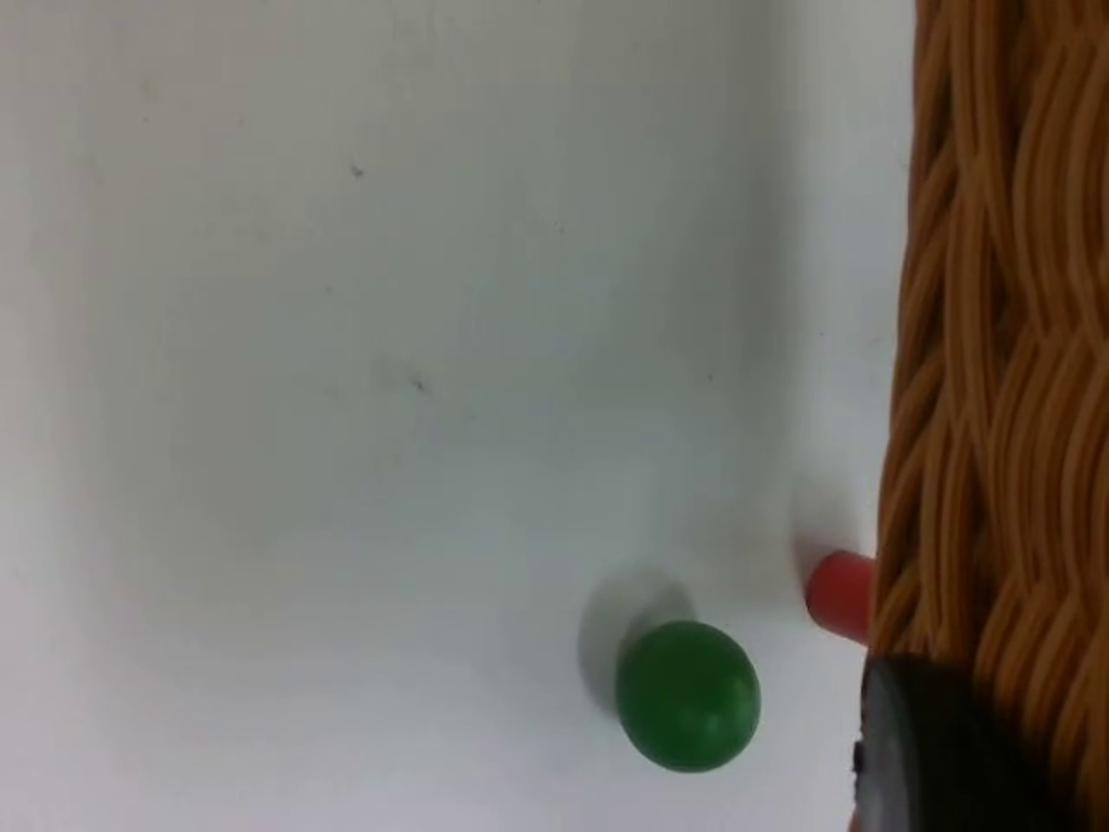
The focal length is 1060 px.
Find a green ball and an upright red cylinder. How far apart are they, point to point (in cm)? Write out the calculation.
Green ball: pixel (687, 697), depth ≈ 30.6 cm
Upright red cylinder: pixel (837, 588), depth ≈ 35.3 cm
Gap in the image plane ≈ 6.1 cm
Depth gap = 35.3 - 30.6 = 4.7 cm
Straight-line distance = √(gap in the image plane² + depth gap²) = √(6.1² + 4.7²) = 7.7 cm
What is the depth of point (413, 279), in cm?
29.4
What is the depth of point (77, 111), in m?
0.255
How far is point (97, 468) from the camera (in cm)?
26.3
